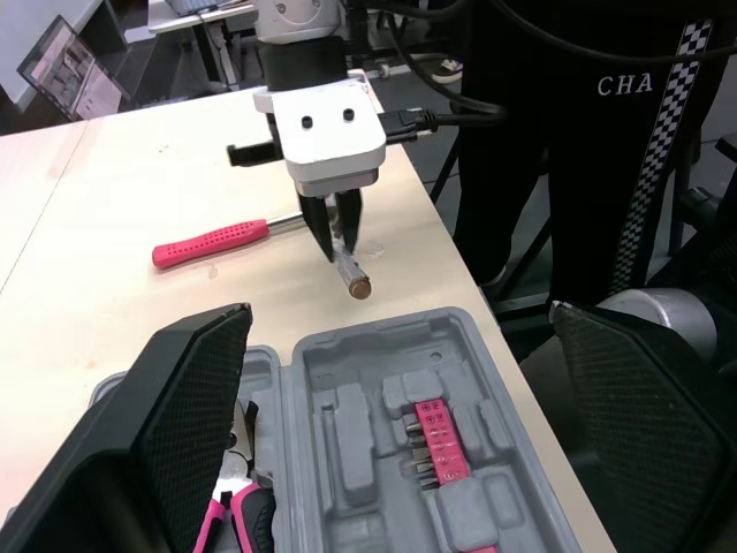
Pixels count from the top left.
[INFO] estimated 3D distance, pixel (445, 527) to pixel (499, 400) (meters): 0.073
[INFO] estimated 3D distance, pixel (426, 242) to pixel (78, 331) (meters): 0.286
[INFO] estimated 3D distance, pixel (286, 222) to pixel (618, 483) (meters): 0.362
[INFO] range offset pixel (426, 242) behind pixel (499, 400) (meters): 0.125
